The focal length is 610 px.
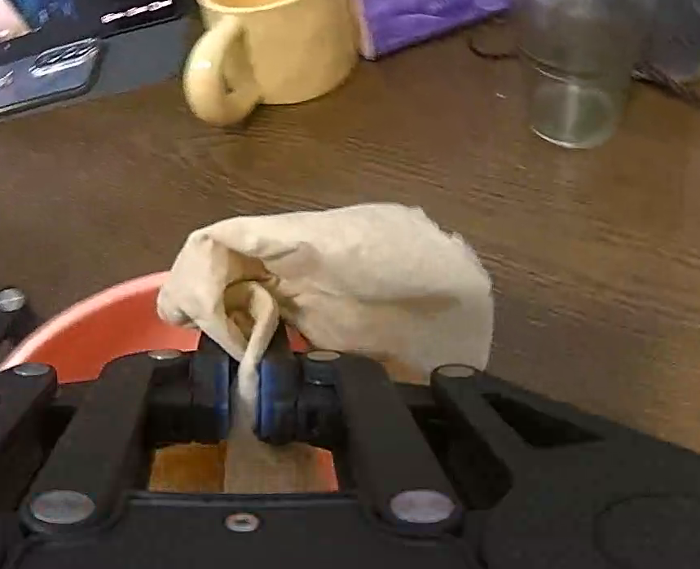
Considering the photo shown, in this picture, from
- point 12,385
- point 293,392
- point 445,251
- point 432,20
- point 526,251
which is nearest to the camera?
point 12,385

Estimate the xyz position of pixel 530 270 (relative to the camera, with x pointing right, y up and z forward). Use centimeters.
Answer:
(8.9, 0.5, 29.0)

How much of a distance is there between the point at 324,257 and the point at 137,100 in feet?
1.183

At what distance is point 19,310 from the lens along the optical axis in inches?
6.56

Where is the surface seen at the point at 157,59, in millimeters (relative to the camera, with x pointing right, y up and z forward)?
(-154, 182, 452)

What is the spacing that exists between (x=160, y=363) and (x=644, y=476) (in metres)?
0.075

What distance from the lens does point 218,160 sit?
1.204ft

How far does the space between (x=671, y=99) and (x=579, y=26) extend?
0.422 ft

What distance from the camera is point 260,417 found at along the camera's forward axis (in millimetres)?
103

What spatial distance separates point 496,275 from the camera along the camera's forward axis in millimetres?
292

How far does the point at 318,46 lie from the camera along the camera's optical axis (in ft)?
1.188

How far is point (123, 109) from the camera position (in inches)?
16.46

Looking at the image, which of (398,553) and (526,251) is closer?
(398,553)

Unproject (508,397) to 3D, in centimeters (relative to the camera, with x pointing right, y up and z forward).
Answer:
(2.4, -1.7, 8.7)

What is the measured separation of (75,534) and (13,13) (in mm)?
574

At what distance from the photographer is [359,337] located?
0.130 meters

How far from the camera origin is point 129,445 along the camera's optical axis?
0.228 feet

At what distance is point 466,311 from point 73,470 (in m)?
0.098

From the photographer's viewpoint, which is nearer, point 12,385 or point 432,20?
point 12,385

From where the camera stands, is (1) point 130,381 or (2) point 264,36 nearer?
(1) point 130,381

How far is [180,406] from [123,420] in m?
0.019

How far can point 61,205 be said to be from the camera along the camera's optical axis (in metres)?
0.364

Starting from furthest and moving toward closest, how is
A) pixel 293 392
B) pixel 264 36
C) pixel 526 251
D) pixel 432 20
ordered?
pixel 432 20
pixel 264 36
pixel 526 251
pixel 293 392
